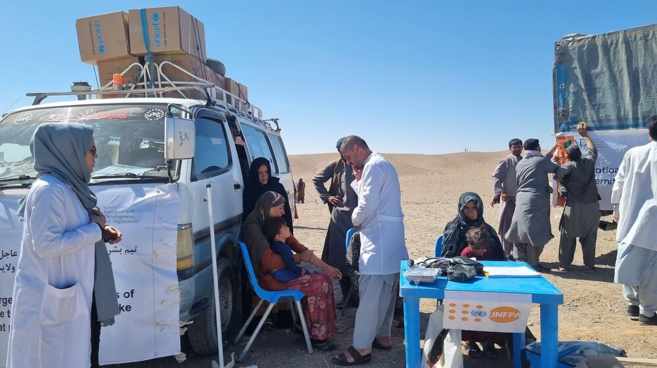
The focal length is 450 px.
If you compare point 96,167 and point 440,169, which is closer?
point 96,167

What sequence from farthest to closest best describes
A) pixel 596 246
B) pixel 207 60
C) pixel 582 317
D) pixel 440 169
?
pixel 440 169 > pixel 596 246 > pixel 207 60 > pixel 582 317

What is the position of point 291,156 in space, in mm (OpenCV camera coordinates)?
(-5966, -4488, 73062)

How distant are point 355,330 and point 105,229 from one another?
2.21 m

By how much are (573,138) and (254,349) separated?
594cm

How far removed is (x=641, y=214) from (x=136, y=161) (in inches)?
187

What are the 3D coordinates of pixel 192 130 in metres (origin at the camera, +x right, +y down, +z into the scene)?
(-0.98, -0.38, 3.27)

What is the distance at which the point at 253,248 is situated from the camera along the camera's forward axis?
4.21 m

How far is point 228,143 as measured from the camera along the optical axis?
4.70 m

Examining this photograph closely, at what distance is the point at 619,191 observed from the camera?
4.98m

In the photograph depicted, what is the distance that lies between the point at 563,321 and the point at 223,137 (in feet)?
13.6

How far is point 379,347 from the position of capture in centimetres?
420

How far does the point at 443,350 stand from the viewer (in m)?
3.17

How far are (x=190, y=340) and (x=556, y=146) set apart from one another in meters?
6.34

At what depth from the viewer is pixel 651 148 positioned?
456 cm

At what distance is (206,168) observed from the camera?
159 inches

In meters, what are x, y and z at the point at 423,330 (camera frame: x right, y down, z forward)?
(0.98, 1.52, 4.71)

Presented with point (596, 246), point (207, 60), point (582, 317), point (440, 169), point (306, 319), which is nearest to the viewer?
point (306, 319)

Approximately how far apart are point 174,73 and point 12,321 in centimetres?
370

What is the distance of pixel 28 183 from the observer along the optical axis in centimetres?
345

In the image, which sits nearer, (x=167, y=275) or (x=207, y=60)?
(x=167, y=275)

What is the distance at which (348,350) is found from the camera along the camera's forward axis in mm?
3881

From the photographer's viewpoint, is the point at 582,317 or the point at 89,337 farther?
the point at 582,317
